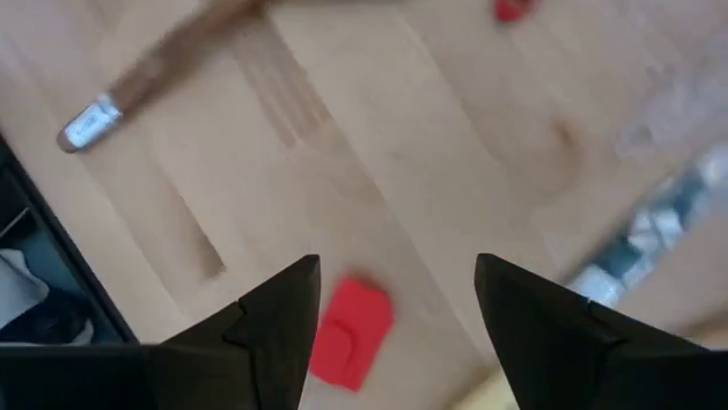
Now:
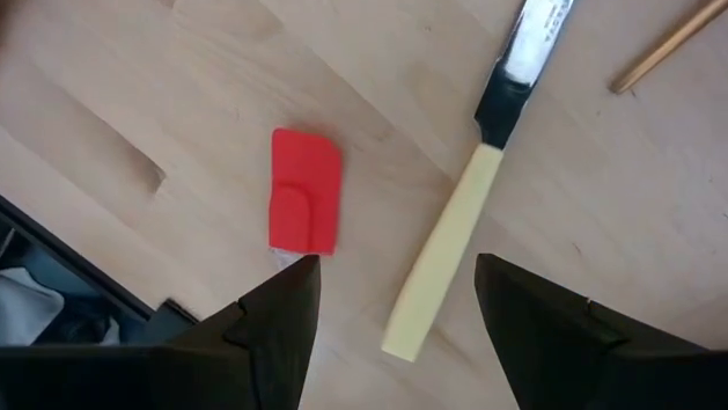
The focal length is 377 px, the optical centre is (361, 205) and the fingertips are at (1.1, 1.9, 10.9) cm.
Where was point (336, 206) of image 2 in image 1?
[374, 354]
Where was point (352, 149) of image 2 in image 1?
[404, 311]
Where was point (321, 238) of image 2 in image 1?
[350, 375]
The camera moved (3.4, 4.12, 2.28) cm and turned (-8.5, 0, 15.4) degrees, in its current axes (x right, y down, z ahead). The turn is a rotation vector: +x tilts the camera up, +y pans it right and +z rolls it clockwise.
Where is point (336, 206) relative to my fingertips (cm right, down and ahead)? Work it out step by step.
Same point in image 1: (374, 354)
Lens distortion: small
Without the rotation = (374, 354) rotated by (8.5, 0, -15.4) degrees = (404, 285)
Disparity in y = 285 − 206 = 79 px
Pixels from centre = 285 − 205 = 80 px
Depth = (focal length × move down − pixels from centre × move ahead) ÷ disparity = (377 × 4.12 − 80 × 2.28) ÷ 79 = (1553.24 − 182.4) ÷ 79 = 1370.84 ÷ 79 = 17.4 cm
Right of the camera = (x − centre x) × depth ÷ focal length = (336 − 361) × 17.4 ÷ 377 = -1.2 cm
Down from the camera = (y − centre y) × depth ÷ focal length = (206 − 205) × 17.4 ÷ 377 = 0.0 cm
Offset = (right, down, depth) − fingertips = (-1.2, 0.0, 17.4) − (1.1, 1.9, 10.9) = (-2.3, -1.9, 6.5) cm
Between the fingers? no
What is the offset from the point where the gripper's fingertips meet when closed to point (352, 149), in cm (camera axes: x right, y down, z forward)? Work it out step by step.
Same point in image 1: (404, 311)
Lens distortion: small
Without the rotation = (404, 311) rotated by (8.5, 0, -15.4) degrees = (421, 239)
Disparity in y = 239 − 149 = 90 px
Pixels from centre = 239 − 205 = 34 px
Depth = (focal length × move down − pixels from centre × move ahead) ÷ disparity = (377 × 4.12 − 34 × 2.28) ÷ 90 = (1553.24 − 77.52) ÷ 90 = 1475.72 ÷ 90 = 16.4 cm
Right of the camera = (x − centre x) × depth ÷ focal length = (352 − 361) × 16.4 ÷ 377 = -0.4 cm
Down from the camera = (y − centre y) × depth ÷ focal length = (149 − 205) × 16.4 ÷ 377 = -2.4 cm
Offset = (right, down, depth) − fingertips = (-0.4, -2.4, 16.4) − (1.1, 1.9, 10.9) = (-1.5, -4.3, 5.5) cm
Between the fingers? no
